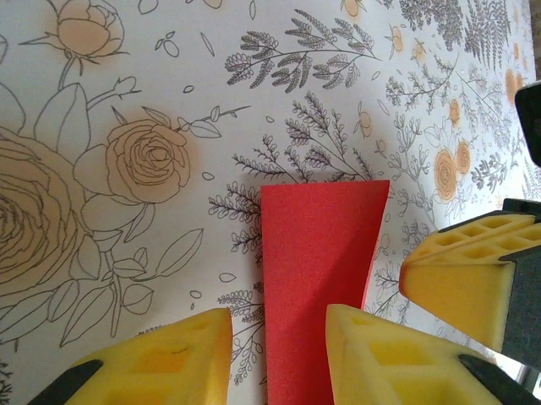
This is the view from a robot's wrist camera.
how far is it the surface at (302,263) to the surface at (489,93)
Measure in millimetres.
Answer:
They're about 306 millimetres apart.
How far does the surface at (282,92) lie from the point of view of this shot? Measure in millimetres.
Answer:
Close to 139 millimetres.
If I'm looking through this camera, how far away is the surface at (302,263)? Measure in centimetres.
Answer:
I'd say 13.2 centimetres.
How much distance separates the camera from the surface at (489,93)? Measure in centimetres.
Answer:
Somewhere near 32.1 centimetres.
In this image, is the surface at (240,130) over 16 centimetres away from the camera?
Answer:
No
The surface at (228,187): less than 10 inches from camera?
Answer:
Yes
